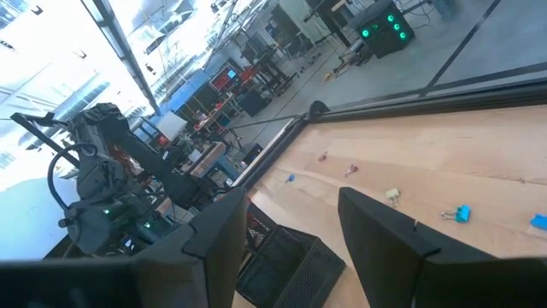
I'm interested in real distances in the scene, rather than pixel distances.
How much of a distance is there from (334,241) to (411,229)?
318mm

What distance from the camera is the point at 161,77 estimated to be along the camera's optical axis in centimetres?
429.8

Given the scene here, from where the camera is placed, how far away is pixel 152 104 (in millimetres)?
4342

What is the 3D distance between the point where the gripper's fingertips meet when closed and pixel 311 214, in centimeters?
36.0

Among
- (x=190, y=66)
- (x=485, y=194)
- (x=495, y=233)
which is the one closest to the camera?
(x=495, y=233)

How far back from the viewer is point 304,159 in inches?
25.49

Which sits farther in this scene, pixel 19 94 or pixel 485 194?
pixel 19 94

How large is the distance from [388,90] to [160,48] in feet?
11.078

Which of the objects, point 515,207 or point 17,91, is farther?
point 17,91

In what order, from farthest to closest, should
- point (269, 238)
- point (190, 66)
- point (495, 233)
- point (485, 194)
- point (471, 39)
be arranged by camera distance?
point (190, 66) → point (471, 39) → point (269, 238) → point (485, 194) → point (495, 233)

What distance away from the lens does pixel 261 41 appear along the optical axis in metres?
4.467

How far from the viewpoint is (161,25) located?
154.00 inches

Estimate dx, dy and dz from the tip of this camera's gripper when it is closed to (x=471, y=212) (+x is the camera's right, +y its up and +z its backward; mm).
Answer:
(174, -36, -146)

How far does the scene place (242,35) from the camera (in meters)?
4.387

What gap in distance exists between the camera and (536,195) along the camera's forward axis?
0.737 feet

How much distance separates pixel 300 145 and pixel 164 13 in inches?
157.25

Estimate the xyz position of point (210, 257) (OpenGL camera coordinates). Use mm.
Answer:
(-13, -22, -58)

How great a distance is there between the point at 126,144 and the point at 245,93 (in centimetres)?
409.9

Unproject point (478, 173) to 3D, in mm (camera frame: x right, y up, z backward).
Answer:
(209, -20, -279)

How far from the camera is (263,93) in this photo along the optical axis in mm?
4690

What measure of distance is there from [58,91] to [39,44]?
2.340 feet

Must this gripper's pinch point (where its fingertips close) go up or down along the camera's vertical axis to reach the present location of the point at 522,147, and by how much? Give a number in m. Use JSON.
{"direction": "up", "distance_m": 0.024}

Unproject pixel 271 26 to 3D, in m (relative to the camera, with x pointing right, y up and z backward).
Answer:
(-0.023, 2.048, -4.434)

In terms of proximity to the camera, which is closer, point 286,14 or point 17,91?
point 17,91

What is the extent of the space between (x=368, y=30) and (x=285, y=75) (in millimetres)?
1639

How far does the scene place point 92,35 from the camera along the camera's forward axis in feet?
10.524

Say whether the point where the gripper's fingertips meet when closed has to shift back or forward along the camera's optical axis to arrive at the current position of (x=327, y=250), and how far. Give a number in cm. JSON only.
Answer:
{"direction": "forward", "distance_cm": 20.5}
